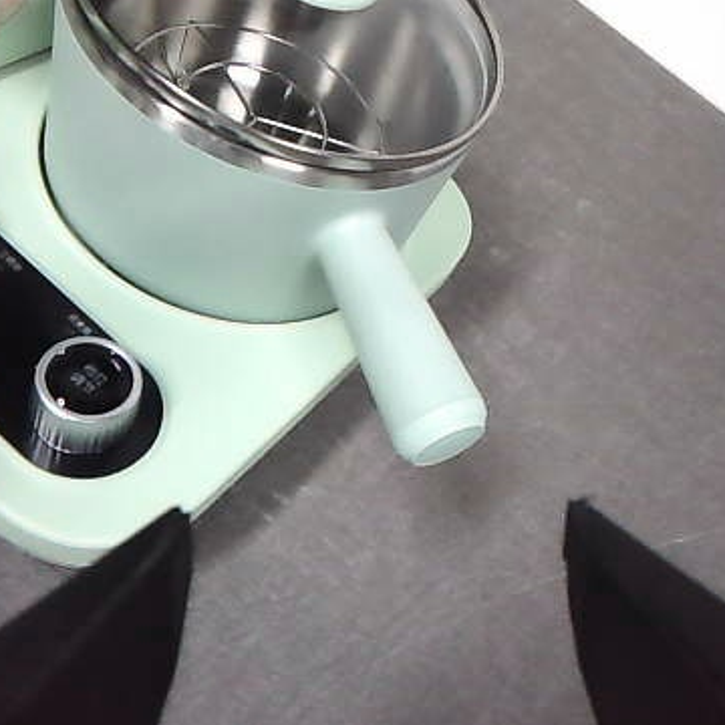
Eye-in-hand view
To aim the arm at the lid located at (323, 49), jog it 2cm to the left and 4cm up.
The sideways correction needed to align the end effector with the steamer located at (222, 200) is 5cm to the left.
